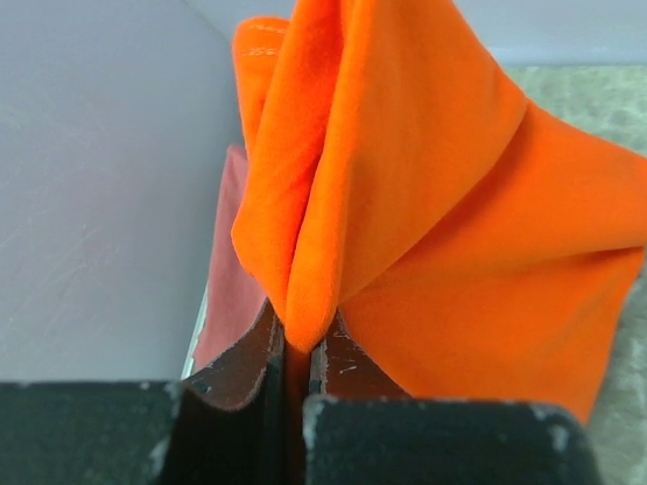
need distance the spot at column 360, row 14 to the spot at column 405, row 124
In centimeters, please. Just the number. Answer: 3.1
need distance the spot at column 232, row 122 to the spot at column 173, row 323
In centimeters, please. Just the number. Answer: 21.7
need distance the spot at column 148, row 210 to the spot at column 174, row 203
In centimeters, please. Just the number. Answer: 2.9
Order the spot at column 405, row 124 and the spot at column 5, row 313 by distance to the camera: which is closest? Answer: spot at column 405, row 124
